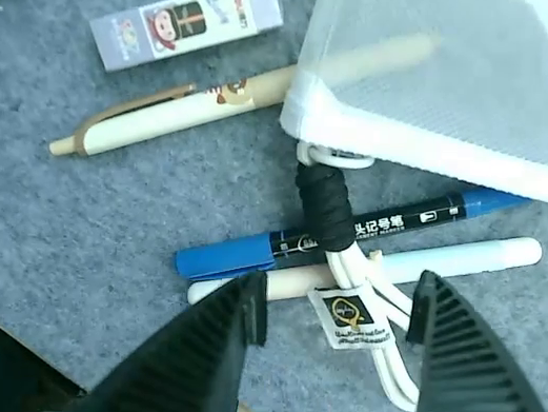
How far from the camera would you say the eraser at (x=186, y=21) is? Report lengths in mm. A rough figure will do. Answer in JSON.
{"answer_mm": 150}
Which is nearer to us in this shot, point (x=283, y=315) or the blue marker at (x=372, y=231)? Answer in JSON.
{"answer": "blue marker at (x=372, y=231)"}
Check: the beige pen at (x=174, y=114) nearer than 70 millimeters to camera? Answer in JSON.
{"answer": false}
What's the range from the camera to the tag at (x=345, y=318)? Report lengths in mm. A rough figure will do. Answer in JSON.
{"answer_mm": 186}
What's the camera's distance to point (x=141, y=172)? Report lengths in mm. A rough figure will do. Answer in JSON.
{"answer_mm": 188}
